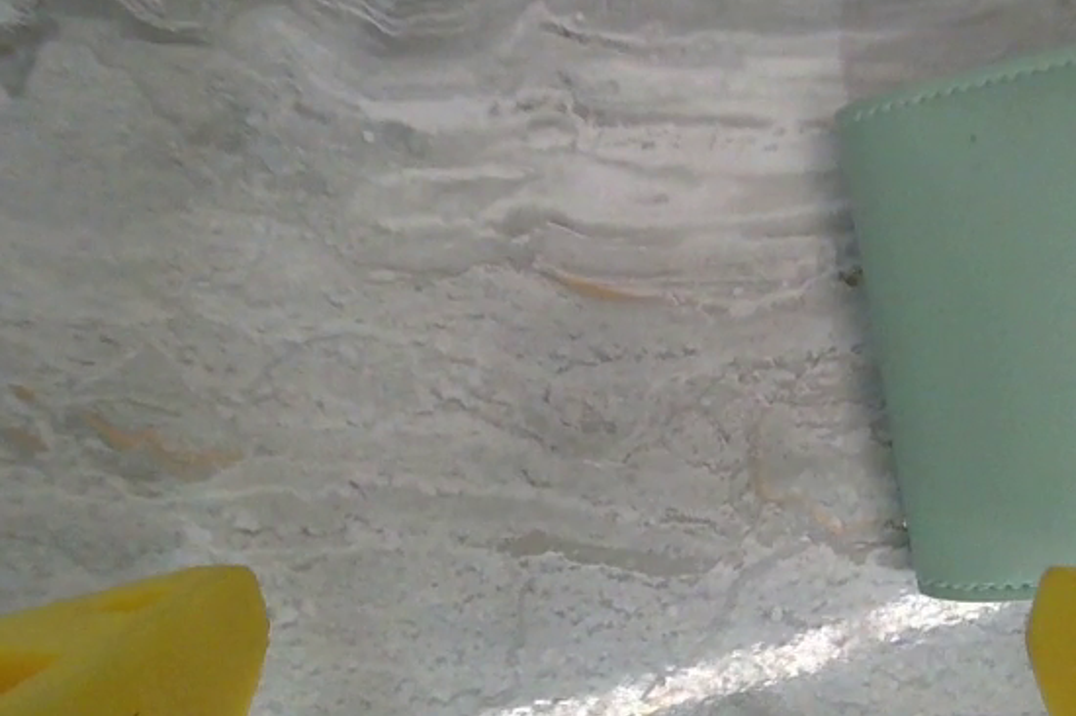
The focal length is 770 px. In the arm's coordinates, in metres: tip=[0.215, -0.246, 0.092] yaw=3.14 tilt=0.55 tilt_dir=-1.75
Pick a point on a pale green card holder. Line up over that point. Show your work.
Pale green card holder: pixel (1053, 202)
Where the gripper would land: (609, 514)
Error right in the picture ≈ 0.083 m
Error up in the picture ≈ 0.063 m
Picture right, in the arm's axes = (cos(yaw), sin(yaw)) = (cos(3.14), sin(3.14)) = (-1.000, 0.002)
Picture up, in the arm's axes = (-sin(yaw), cos(yaw)) = (-0.002, -1.000)
Move = error right · picture right + error up · picture up = 0.083 · (-1.000, 0.002) + 0.063 · (-0.002, -1.000) = (-0.083, -0.063) m
New position = tip + move = (0.215, -0.246) + (-0.083, -0.063) = (0.132, -0.309) m
Distance to move = √((-0.083)² + (-0.063)²) = 0.104 m
Lined up already (within 0.02 m)? 0.104 ≥ 0.02, so no
